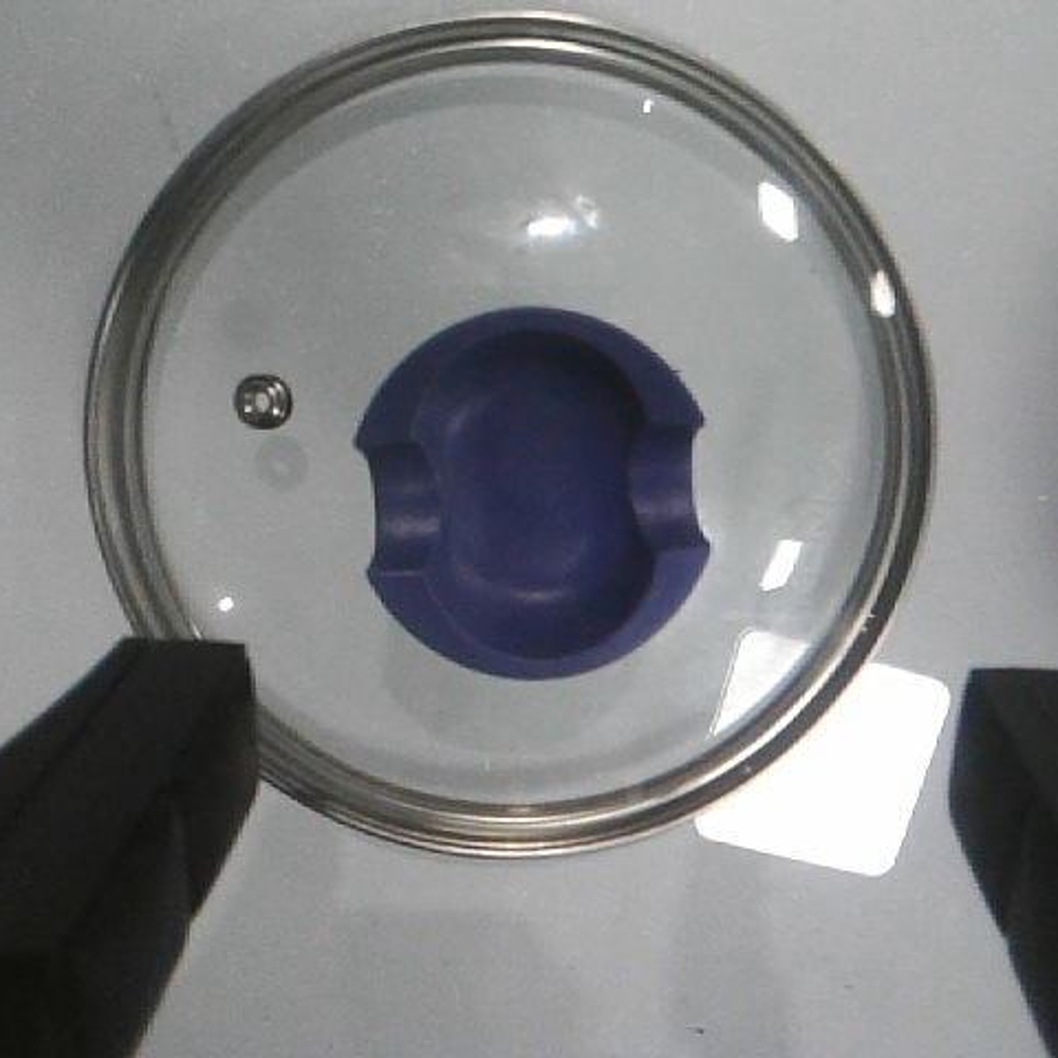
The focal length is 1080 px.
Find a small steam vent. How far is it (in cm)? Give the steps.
Pixel: (258, 400)
Opposite edges: (232, 402), (292, 402)
Size in pixels = 292 - 232 = 60 px
Actual size ≈ 1.1 cm
Distance = focal length · actual size / size in pixels = 1080 · 1.1 / 60 = 19.8 cm
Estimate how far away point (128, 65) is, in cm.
21.5
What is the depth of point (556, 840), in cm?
24.0
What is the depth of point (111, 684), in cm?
9.4
